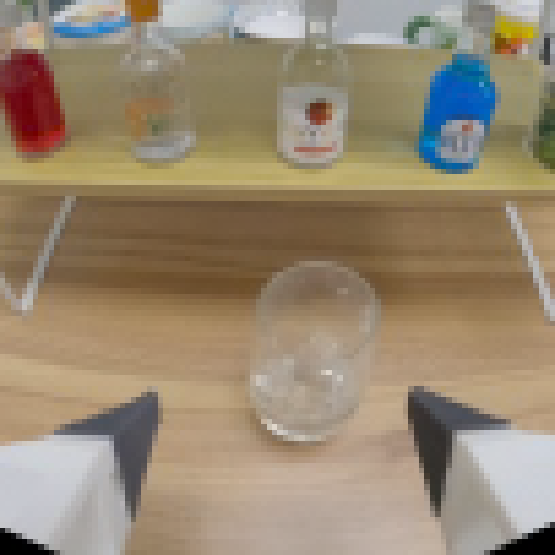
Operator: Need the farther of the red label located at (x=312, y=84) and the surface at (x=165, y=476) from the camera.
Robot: surface at (x=165, y=476)
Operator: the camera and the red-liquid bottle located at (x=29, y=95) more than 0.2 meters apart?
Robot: Yes.
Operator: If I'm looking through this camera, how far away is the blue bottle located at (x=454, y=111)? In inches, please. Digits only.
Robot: 9.2
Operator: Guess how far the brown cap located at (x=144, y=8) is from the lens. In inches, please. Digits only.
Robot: 8.0
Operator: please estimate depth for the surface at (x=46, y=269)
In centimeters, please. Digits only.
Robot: 41.4
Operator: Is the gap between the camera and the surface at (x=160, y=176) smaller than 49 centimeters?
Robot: Yes.
